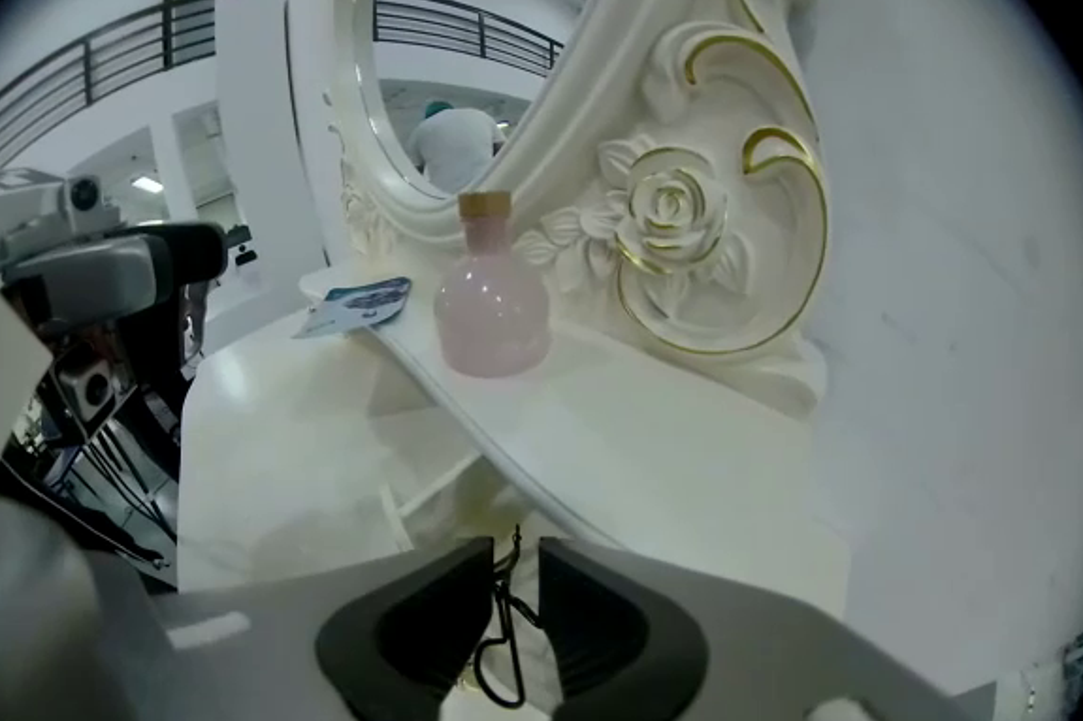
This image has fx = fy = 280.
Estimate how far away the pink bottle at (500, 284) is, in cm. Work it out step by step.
Real size ≈ 6.2 cm
Edge pixels: (441, 284), (541, 284)
Apparent size = 541 - 441 = 100 px
Distance = focal length * real size / apparent size = 280 * 6.2 / 100 = 17.4 cm
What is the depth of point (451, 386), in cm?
17.9
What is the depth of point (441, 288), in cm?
17.3
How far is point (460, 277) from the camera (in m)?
0.162
